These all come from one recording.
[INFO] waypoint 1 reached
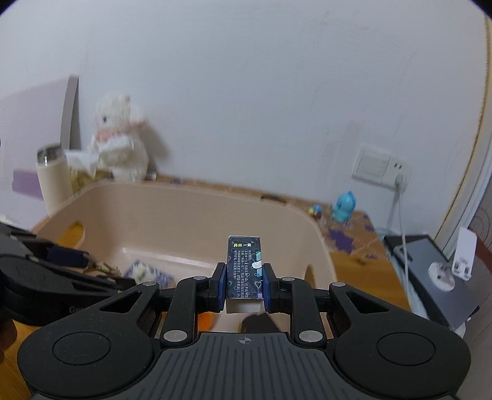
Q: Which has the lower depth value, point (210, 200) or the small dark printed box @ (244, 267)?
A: small dark printed box @ (244, 267)
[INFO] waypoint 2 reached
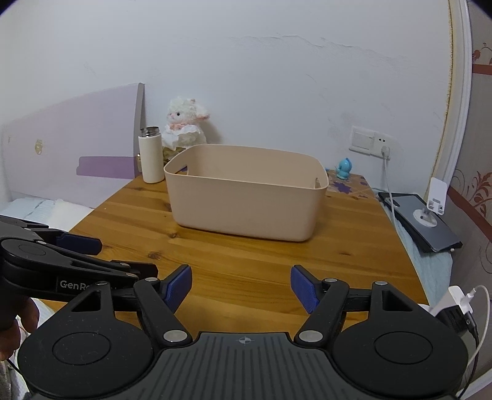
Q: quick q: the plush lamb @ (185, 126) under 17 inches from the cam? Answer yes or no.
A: no
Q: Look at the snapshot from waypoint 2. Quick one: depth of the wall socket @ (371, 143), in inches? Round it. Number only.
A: 28
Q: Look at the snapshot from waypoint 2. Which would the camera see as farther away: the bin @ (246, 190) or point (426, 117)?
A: point (426, 117)
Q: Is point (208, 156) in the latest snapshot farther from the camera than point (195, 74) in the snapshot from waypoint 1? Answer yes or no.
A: yes
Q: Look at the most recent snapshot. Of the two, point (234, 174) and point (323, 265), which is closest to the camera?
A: point (323, 265)
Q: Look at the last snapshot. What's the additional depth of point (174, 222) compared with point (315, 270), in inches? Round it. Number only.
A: 4
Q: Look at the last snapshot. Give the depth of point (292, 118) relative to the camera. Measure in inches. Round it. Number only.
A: 28
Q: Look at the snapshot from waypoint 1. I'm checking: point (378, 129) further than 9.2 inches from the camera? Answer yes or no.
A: yes
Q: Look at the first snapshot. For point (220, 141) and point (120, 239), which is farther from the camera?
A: point (220, 141)
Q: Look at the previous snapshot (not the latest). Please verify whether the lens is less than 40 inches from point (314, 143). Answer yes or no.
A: yes
